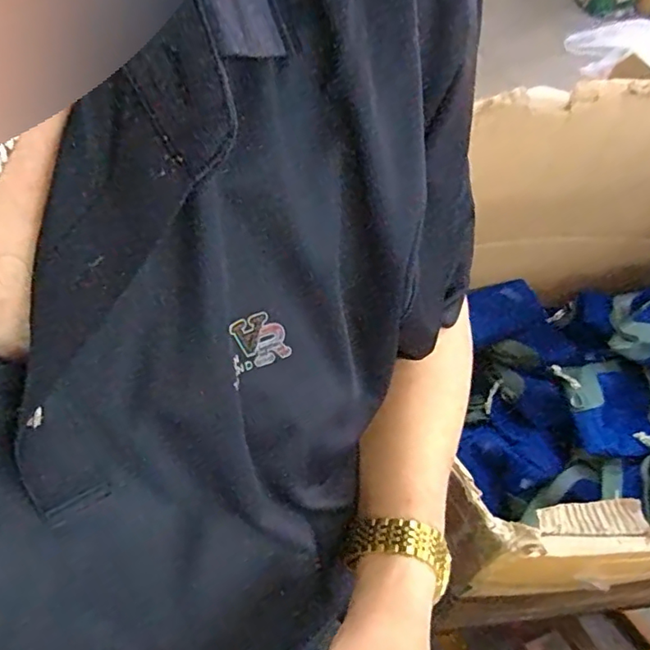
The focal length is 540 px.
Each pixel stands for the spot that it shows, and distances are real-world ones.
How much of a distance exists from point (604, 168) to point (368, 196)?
32.31 inches

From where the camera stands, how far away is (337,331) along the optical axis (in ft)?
0.79

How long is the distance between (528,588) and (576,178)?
2.164 feet

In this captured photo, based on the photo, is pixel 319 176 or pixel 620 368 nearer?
pixel 319 176

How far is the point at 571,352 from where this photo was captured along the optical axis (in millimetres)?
958

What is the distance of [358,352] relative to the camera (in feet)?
0.84

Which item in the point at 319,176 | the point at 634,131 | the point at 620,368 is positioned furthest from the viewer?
the point at 620,368

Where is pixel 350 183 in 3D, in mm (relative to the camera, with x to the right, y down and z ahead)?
(10, -49, 203)

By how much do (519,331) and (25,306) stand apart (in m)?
0.91

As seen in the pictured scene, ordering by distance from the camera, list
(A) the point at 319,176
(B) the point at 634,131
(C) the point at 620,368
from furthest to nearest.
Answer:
(C) the point at 620,368
(B) the point at 634,131
(A) the point at 319,176

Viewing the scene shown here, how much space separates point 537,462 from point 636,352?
248mm

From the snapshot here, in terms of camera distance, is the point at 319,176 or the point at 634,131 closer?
the point at 319,176

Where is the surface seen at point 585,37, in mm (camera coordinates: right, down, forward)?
(956, -1022, 2061)

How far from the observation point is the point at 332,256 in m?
0.22

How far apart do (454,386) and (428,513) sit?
0.09m

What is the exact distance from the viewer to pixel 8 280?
17.0 centimetres

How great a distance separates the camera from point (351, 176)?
202 mm

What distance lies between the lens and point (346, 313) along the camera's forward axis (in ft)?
0.78

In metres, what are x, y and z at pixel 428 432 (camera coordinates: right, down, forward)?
(0.065, 0.069, 0.322)

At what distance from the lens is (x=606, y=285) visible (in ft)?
3.22

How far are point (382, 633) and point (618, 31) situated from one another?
2501 millimetres

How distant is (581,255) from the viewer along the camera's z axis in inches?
38.88
